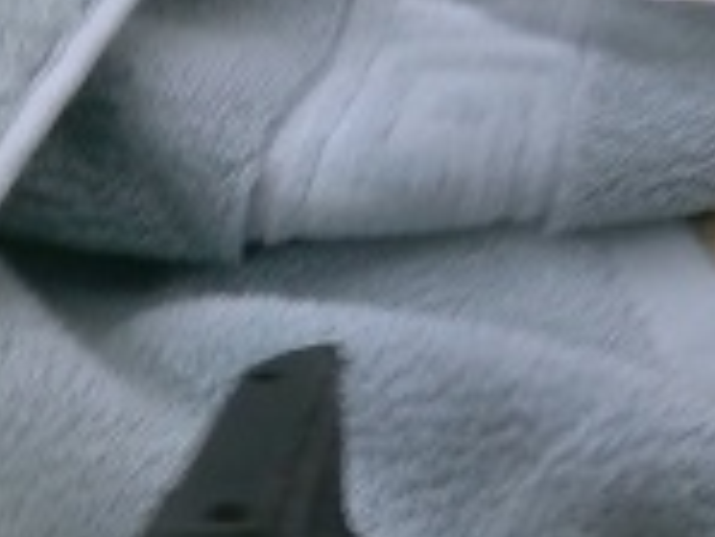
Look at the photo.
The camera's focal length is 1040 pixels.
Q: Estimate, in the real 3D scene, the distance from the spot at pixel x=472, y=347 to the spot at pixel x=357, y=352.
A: 1.5 cm.
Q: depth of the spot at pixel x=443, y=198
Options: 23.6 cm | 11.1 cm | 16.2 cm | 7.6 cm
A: 16.2 cm
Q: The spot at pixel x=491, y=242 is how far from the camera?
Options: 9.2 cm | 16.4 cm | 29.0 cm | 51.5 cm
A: 16.4 cm
